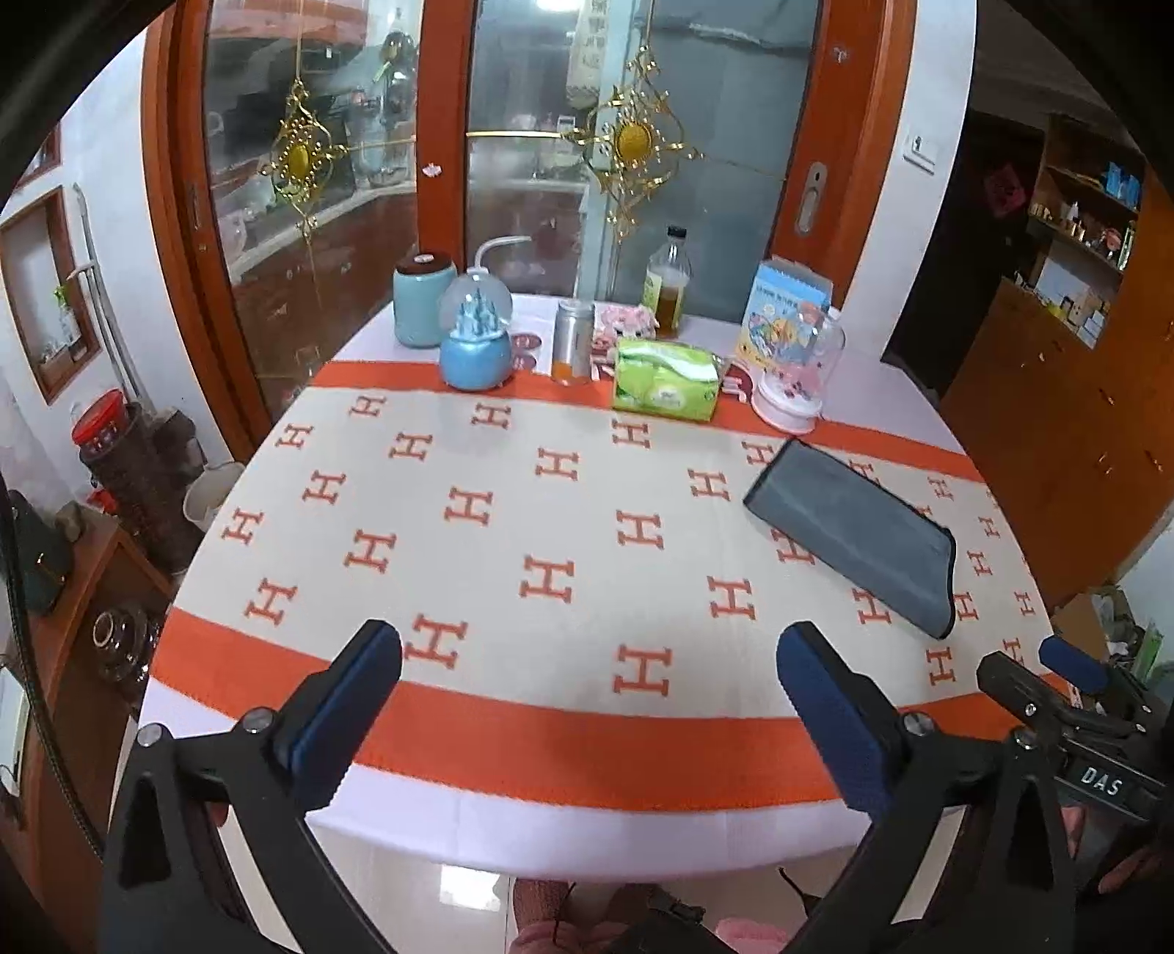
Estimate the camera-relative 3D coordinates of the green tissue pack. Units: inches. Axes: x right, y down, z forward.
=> 4.2, -5.8, 21.4
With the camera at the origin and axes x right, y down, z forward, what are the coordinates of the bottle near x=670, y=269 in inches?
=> 5.5, -14.5, 25.8
